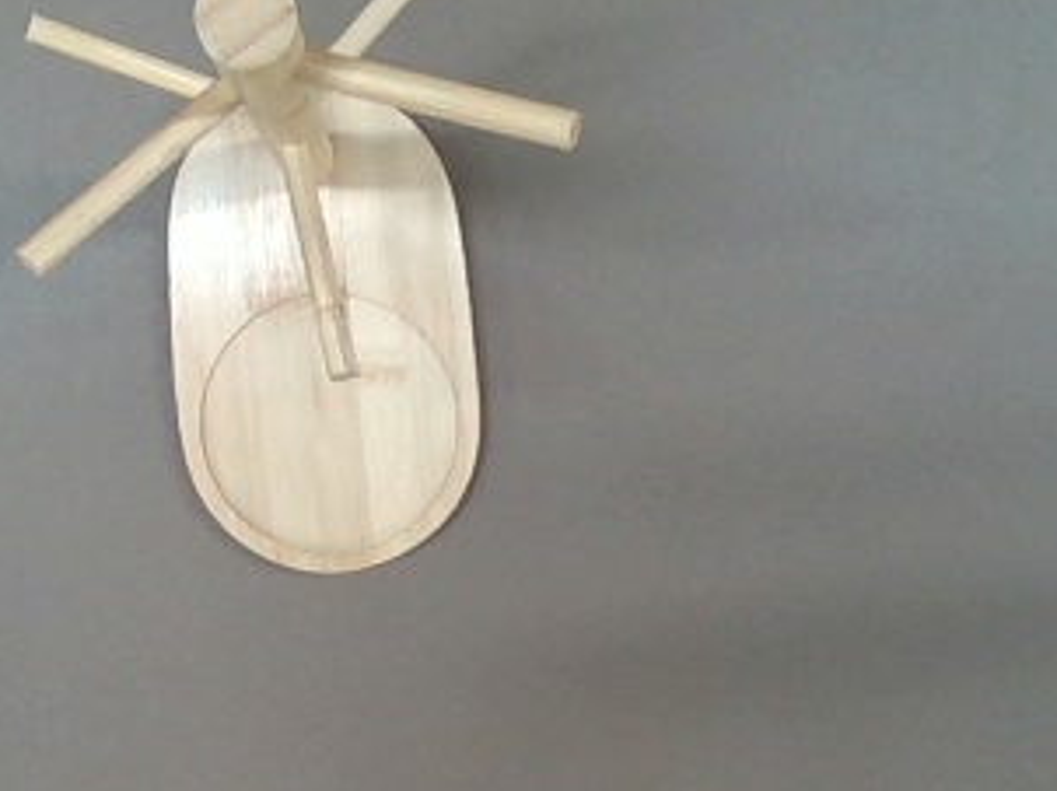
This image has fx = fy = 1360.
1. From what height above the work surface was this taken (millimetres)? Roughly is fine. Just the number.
633
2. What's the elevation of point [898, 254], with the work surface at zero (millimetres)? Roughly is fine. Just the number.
0
